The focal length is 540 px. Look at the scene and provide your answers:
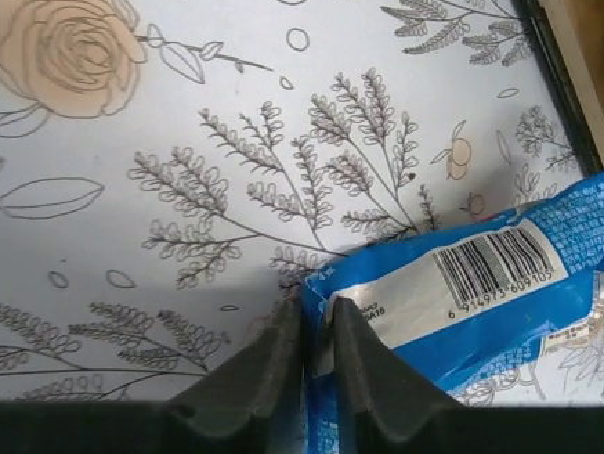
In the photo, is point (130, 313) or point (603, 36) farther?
point (603, 36)

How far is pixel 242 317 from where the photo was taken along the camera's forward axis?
0.145 metres

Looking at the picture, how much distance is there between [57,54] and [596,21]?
6.50 inches

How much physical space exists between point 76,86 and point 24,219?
30 millimetres

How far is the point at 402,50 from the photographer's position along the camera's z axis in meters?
0.160

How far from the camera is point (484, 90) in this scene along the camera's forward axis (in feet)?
0.592

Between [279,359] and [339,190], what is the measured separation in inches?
2.67

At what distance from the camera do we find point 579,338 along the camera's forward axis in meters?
0.234

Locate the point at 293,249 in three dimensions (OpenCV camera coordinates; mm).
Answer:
(-2, 6, 151)

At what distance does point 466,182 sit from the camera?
18.3 cm

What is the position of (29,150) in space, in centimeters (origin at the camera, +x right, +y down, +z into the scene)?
(-5.6, -1.6, 11.4)

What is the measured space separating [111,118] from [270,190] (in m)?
0.043

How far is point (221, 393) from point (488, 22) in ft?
0.495

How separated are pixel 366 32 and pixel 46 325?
0.111 metres

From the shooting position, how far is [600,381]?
251 mm

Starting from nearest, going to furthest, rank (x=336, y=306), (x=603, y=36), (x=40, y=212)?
1. (x=40, y=212)
2. (x=336, y=306)
3. (x=603, y=36)

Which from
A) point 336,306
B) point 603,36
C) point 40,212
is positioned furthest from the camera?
point 603,36

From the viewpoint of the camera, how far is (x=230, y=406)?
77 mm

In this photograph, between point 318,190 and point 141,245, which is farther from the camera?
point 318,190

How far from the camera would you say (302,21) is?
0.142m

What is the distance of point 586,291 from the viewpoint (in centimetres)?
15.8

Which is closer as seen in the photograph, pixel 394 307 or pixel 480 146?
pixel 394 307

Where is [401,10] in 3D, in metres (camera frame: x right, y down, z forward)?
(0.029, -0.063, 0.158)
